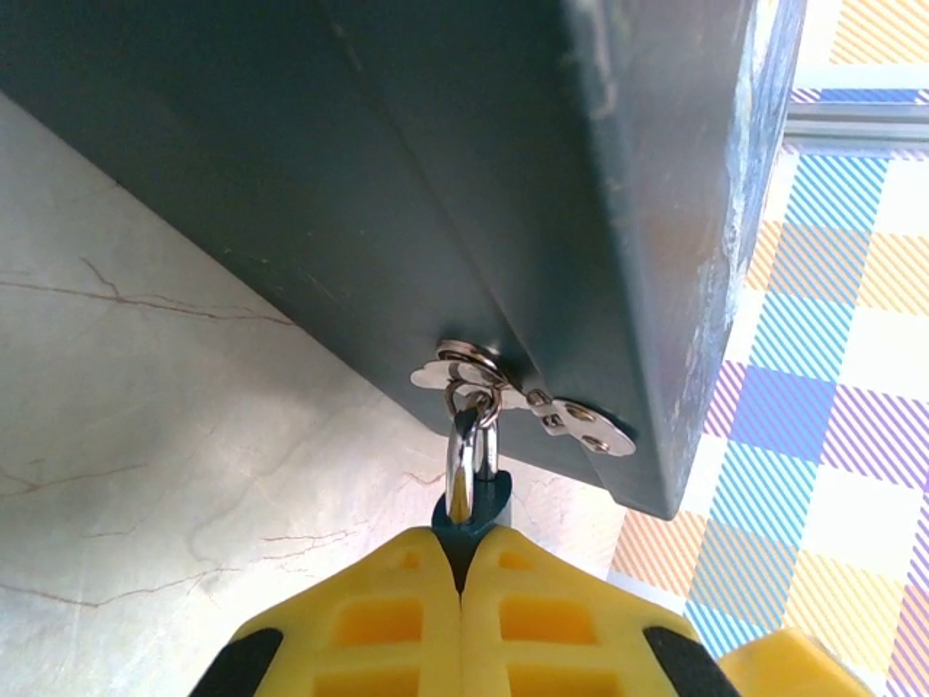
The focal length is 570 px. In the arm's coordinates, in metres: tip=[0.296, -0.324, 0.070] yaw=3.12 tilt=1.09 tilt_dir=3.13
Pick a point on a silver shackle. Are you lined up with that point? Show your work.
Silver shackle: pixel (460, 458)
Spot straight below the gripper: (237, 477)
Offset right in the image ≈ 0.008 m
Offset up in the image ≈ 0.015 m
Image right, in the arm's axes = (cos(yaw), sin(yaw)) = (cos(3.12), sin(3.12)) = (-1.000, 0.022)
Image up, in the arm's axes = (-sin(yaw), cos(yaw)) = (-0.022, -1.000)
Move = offset right × image right + offset up × image up = 0.008 × (-1.000, 0.022) + 0.015 × (-0.022, -1.000) = (-0.008, -0.015) m
Target = tip + move = (0.296, -0.324) + (-0.008, -0.015) = (0.288, -0.339) m
Distance to move = √((-0.008)² + (-0.015)²) = 0.017 m
Lined up (within 0.02 m)? 0.017 < 0.02, so yes
